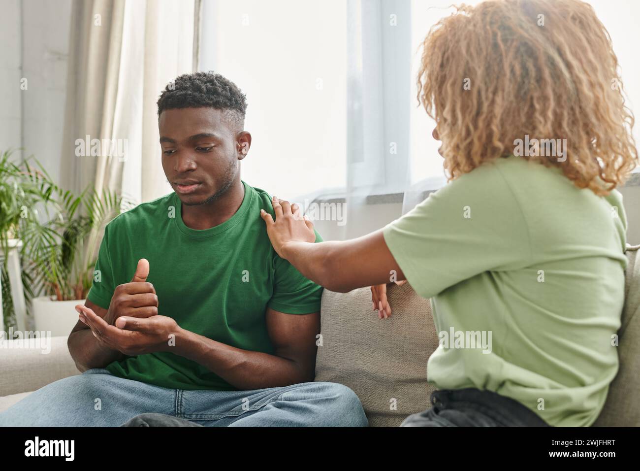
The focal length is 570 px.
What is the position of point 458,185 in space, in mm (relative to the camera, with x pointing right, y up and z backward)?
(224, 80, -919)

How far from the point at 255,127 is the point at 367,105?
2.12 ft

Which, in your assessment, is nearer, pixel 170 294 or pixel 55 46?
pixel 170 294

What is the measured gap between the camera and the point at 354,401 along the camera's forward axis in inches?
50.8

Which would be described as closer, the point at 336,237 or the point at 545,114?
the point at 545,114

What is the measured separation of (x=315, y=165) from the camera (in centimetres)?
222

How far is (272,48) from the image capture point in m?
2.42

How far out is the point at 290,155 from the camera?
91.0 inches

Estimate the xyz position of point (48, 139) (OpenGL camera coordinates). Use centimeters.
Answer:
(-178, 63, -370)

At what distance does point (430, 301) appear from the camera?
4.40 feet

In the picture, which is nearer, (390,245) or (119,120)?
(390,245)

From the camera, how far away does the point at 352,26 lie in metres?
2.03

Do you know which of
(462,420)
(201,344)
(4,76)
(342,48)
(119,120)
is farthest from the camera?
(4,76)

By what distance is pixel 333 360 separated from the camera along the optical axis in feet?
4.65

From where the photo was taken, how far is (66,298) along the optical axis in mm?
2682

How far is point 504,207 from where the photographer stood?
0.89 metres

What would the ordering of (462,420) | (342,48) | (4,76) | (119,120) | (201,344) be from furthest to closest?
(4,76) → (119,120) → (342,48) → (201,344) → (462,420)

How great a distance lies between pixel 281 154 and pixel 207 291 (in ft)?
3.48

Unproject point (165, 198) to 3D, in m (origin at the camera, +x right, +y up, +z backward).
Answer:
(-0.42, 0.10, -1.55)

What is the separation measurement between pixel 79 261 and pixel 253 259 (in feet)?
5.74

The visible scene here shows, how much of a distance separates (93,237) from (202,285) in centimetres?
157

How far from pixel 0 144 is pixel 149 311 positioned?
2966 millimetres

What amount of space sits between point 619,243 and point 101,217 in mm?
2280
